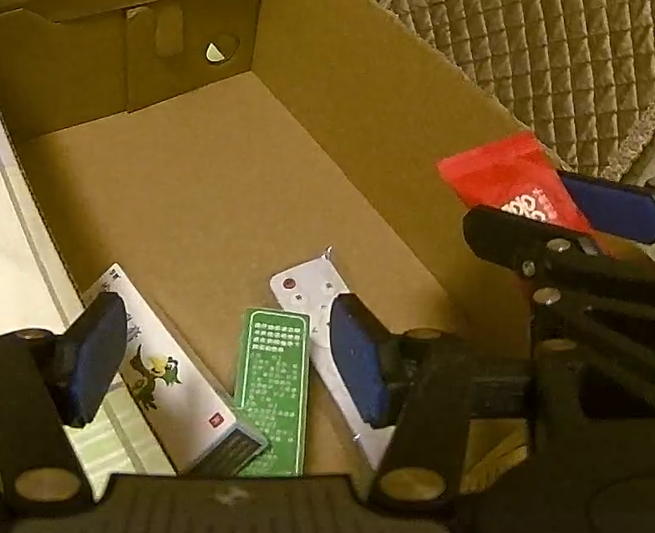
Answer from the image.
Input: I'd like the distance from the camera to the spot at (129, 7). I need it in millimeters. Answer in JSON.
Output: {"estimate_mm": 347}
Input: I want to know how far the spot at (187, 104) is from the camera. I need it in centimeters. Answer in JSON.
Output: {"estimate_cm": 43.5}
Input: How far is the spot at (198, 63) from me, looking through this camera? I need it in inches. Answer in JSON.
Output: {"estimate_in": 16.7}
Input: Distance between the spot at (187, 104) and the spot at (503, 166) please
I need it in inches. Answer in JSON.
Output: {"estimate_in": 11.2}
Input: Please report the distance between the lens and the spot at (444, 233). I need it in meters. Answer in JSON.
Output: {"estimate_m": 0.367}
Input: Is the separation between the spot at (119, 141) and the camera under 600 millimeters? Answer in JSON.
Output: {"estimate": true}
